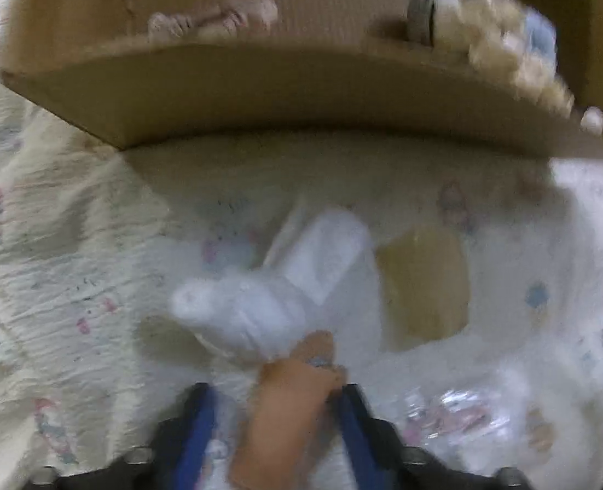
Q: How much extra distance from the camera does the spot at (486, 190) have compared with the spot at (378, 299)?
A: 3 centimetres
B: 20 centimetres
C: 11 centimetres
D: 6 centimetres
A: A
Q: Which is the closer of the two, the spot at (335, 357) or the spot at (487, 271)?
A: the spot at (487, 271)
B: the spot at (335, 357)
A: B
Q: What's the distance to the spot at (19, 295) from the camera position?
A: 9 centimetres
B: 7 centimetres
A: A
